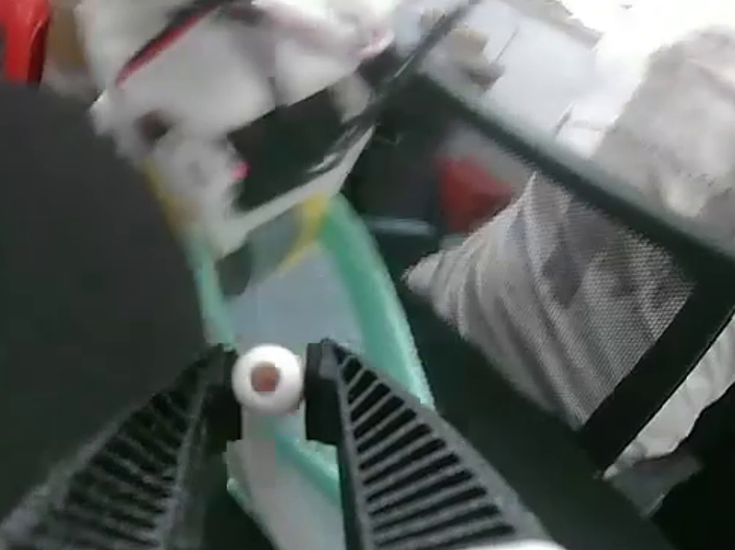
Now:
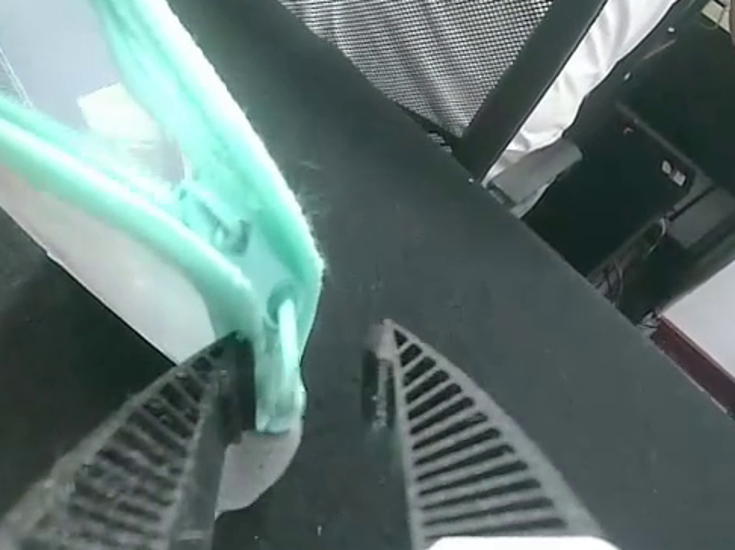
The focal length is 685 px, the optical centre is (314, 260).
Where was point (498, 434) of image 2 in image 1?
on the gripper
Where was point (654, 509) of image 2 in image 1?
out of view
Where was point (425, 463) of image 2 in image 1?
on the gripper
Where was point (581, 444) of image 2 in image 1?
out of view
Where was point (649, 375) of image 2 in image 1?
out of view
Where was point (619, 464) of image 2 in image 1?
out of view
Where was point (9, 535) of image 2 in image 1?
on the gripper
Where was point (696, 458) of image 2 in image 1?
out of view
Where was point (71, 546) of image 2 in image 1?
on the gripper
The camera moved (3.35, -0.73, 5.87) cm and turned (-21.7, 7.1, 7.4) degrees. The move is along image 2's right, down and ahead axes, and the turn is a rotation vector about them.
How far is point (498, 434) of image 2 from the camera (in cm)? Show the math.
Match in image 1: it moves with the camera, so can't triangulate
Depth by eye ≈ 10.1 cm
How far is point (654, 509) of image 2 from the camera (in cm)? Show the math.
Match in image 1: out of view, so can't triangulate
Depth by eye ≈ 33.9 cm
